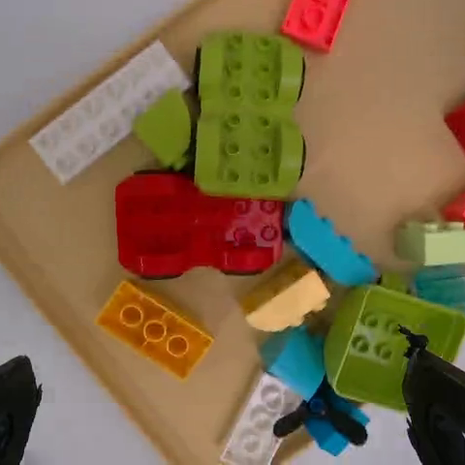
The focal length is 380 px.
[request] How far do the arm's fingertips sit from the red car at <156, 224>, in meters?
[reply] 0.128 m
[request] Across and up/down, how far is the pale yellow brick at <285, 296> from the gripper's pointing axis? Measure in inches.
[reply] right by 1.5 in / down by 2.1 in
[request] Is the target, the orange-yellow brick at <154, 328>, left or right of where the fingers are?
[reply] left
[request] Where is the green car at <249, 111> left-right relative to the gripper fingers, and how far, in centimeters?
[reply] right by 1.6 cm
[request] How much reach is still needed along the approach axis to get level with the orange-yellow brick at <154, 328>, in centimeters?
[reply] 10.6 cm
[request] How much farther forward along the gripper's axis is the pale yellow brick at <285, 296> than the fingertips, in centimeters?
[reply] 10.8 cm
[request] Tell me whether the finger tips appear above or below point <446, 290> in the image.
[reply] below
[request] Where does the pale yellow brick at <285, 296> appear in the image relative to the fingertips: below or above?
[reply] above
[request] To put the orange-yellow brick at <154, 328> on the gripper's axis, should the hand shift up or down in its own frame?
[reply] down
